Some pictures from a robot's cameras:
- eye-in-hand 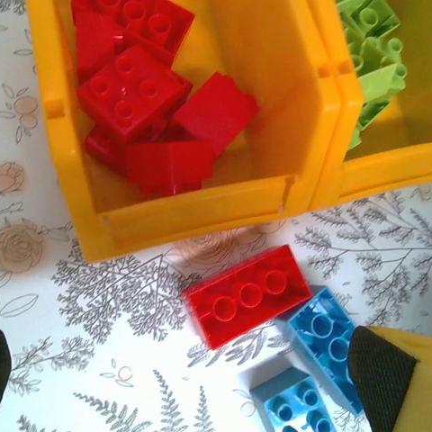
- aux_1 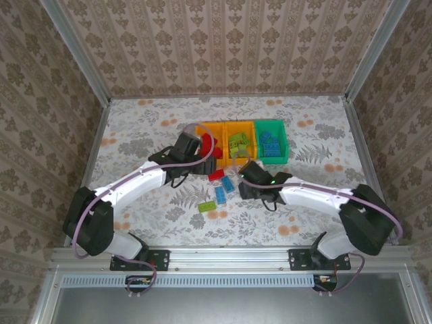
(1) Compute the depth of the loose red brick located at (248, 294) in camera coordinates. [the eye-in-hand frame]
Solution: 188 millimeters
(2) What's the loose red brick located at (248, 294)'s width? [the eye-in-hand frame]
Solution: 33 millimeters
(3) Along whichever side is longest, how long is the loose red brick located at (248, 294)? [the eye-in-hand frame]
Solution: 63 millimeters
